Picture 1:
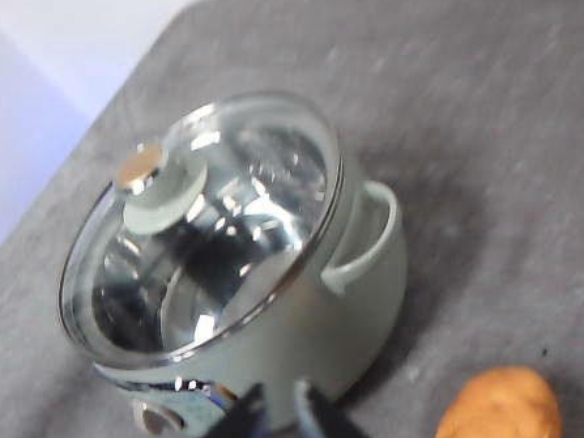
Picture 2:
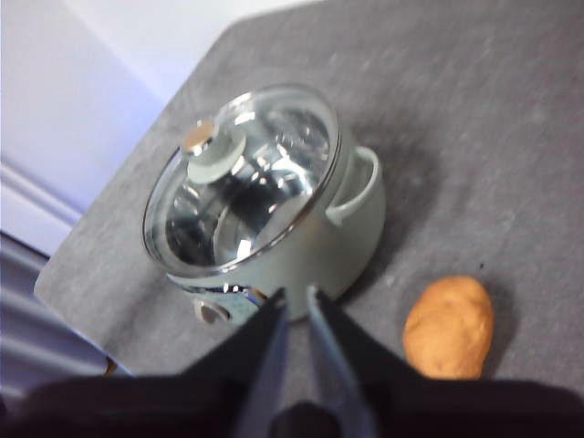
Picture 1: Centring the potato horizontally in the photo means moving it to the left.
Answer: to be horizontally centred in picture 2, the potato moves left.
